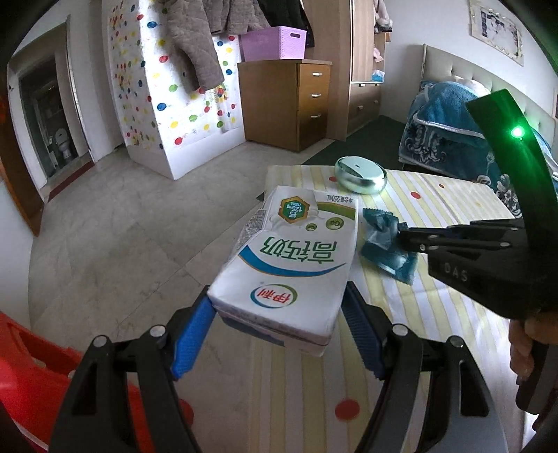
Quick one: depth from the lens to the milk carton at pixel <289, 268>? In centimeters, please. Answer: 10.9 cm
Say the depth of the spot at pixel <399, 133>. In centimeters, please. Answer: 159.4 cm
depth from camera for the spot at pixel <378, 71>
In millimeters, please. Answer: 1588 mm
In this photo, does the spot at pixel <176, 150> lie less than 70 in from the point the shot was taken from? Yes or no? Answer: yes
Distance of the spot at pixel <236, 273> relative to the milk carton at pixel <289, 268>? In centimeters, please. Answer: 2.7 cm
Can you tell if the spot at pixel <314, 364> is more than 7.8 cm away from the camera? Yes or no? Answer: yes
